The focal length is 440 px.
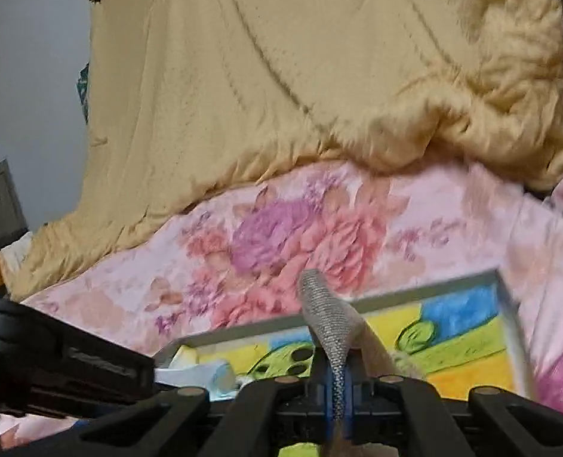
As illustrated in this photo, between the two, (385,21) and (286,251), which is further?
(385,21)

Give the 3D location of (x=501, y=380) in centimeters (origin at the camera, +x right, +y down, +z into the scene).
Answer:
(13.6, 9.5, 24.0)

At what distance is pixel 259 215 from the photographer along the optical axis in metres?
0.64

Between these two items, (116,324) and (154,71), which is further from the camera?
(154,71)

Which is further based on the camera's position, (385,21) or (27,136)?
(27,136)

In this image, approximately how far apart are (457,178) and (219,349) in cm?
36.0

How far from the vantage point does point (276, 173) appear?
0.69 meters

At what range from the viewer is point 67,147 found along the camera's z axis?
4.452ft

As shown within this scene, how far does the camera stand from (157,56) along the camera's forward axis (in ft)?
3.27

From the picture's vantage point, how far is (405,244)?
49.5cm

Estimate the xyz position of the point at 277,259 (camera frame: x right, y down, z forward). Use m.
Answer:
(-0.006, 0.040, 0.574)

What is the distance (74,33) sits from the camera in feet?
4.11

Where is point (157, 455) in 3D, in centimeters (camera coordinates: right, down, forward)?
(-2.1, 3.6, 6.4)

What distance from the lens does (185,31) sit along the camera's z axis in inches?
35.83

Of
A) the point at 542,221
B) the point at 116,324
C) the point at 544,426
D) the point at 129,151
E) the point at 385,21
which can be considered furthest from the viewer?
the point at 129,151

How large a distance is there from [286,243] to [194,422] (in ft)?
1.67

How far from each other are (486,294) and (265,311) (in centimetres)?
26.2

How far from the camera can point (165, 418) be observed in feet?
0.25

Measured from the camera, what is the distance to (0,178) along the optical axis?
4.912 ft

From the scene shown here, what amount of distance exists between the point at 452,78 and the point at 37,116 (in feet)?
4.52

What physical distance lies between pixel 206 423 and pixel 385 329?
0.31m

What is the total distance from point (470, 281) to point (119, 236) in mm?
628

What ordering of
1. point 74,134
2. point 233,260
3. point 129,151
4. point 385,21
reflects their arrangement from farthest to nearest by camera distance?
point 74,134, point 129,151, point 385,21, point 233,260
